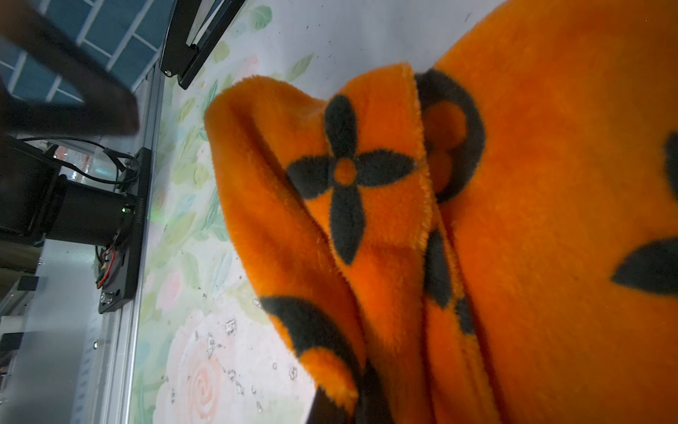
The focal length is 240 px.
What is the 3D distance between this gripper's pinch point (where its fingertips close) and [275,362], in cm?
6.8

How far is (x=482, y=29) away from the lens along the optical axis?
0.086m

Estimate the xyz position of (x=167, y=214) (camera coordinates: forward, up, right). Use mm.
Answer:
(270, 4, -198)

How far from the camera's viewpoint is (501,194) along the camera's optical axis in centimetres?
8.2

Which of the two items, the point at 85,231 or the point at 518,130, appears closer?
the point at 518,130

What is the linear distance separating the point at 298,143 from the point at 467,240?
0.216 feet

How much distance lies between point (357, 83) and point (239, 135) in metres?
0.043

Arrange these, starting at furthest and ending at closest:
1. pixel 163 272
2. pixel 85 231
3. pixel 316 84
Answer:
pixel 85 231 > pixel 163 272 > pixel 316 84

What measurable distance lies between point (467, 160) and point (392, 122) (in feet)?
0.116

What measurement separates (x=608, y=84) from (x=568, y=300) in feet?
0.208

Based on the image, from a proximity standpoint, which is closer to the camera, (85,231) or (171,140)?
(85,231)

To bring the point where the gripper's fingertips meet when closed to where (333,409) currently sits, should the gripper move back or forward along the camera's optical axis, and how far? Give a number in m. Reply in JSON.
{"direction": "back", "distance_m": 0.032}

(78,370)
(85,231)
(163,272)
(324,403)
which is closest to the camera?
(324,403)

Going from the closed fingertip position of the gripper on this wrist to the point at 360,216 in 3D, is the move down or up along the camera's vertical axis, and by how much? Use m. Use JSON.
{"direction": "up", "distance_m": 0.051}

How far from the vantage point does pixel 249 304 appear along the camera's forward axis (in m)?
0.166

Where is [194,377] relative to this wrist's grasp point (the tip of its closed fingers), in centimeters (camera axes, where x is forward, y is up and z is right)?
(8.3, -6.1, -11.1)

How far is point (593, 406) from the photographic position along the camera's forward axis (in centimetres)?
6.6

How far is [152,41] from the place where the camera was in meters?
0.418

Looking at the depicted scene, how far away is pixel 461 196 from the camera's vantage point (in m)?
0.088

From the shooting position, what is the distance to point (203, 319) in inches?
7.45

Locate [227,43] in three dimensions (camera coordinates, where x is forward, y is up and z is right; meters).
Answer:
(0.294, 0.202, -0.141)

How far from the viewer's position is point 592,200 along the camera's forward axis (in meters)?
0.072

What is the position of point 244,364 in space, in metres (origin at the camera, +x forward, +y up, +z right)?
(0.155, -0.088, -0.063)

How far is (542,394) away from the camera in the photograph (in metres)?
0.071

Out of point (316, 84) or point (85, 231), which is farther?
point (85, 231)

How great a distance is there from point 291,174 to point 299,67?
163 millimetres

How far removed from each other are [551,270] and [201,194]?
0.267 metres
